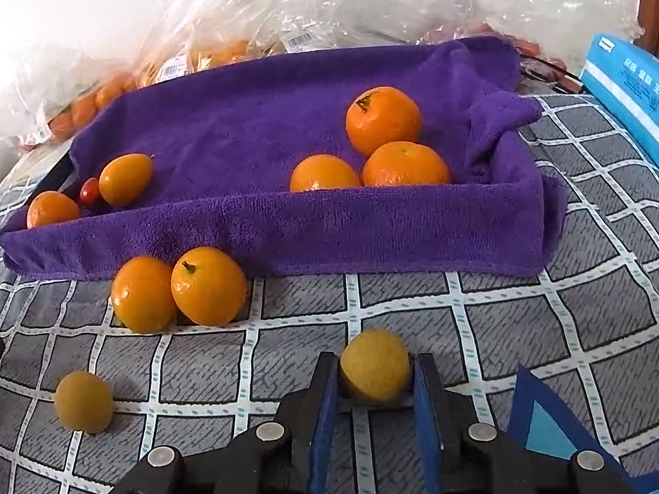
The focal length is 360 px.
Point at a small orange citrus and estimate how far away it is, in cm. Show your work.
Location: (399, 163)
Opposite edges: (365, 164), (443, 162)
Size in pixels = sqrt((443 - 365)**2 + (164 - 162)**2) = 78 px
Physical size ~ 3.5 cm
Distance from the camera = focal length * physical size / size in pixels = 360 * 3.5 / 78 = 16.2 cm
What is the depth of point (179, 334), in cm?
13.7
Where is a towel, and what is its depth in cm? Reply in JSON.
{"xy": [227, 134], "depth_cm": 23.6}
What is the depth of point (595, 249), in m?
0.142
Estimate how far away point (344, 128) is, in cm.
22.3
